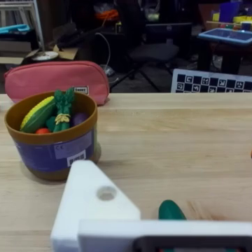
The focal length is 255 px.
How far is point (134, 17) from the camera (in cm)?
239.3
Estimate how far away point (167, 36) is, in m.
3.16
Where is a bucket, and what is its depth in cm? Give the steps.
Pixel: (53, 146)
Opposite edges: (18, 151), (97, 114)
Apparent span = √((97 − 18)² + (151 − 114)²) = 87 px
True span ≈ 12.8 cm
Depth = focal length × true span ÷ apparent span = 255 × 12.8 ÷ 87 = 37.5 cm
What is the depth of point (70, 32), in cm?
329.1
